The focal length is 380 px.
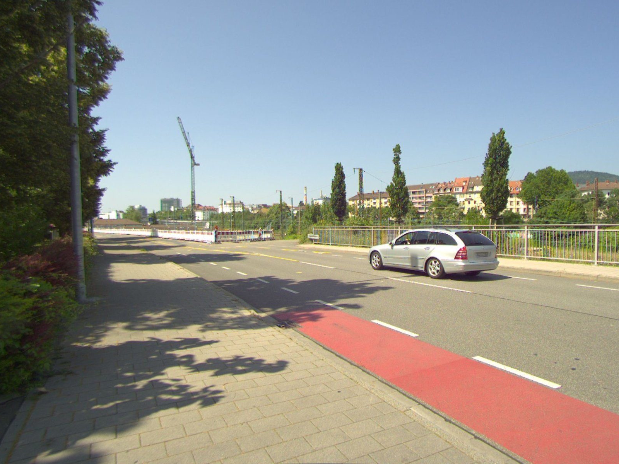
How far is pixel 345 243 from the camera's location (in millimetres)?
22802

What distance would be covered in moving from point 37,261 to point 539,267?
497 inches

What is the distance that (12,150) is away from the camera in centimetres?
663

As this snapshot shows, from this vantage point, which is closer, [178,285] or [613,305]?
[613,305]

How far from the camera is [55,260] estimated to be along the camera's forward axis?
18.7 feet

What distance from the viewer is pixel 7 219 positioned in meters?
11.7

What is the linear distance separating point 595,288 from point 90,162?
17.8m

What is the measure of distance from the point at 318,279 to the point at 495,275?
4694mm

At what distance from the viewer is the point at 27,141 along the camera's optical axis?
6897 mm

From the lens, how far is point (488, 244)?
9657 millimetres

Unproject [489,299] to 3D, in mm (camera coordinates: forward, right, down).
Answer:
(6814, 3297, 1177)

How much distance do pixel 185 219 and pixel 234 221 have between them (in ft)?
38.4

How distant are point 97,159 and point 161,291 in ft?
39.6

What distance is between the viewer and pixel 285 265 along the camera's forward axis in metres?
13.0

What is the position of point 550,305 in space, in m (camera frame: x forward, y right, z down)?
(6.22, 4.06, 1.19)

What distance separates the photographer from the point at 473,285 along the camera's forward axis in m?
8.35

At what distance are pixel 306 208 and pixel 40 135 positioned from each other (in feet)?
145

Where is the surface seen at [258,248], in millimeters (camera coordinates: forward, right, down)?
(20840, -2744, 873)

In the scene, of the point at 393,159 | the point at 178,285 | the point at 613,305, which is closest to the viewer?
the point at 613,305

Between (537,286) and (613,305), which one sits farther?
(537,286)

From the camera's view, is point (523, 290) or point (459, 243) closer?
point (523, 290)

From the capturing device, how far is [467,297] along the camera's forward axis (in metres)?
7.07

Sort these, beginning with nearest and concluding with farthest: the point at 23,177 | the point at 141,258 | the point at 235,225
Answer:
the point at 23,177, the point at 141,258, the point at 235,225
